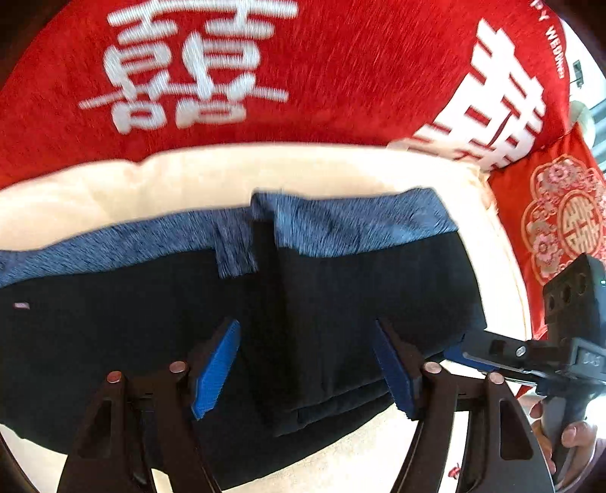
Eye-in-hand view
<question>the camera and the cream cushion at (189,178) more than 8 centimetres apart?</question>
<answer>yes</answer>
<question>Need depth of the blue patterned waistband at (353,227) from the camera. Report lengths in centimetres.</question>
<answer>17.8 centimetres</answer>
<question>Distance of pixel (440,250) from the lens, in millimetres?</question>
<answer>193 millimetres</answer>
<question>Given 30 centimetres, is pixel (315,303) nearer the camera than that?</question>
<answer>yes</answer>
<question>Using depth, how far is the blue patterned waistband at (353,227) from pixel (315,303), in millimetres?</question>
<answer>67 millimetres</answer>
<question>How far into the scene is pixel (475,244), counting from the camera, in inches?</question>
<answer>11.6 inches</answer>
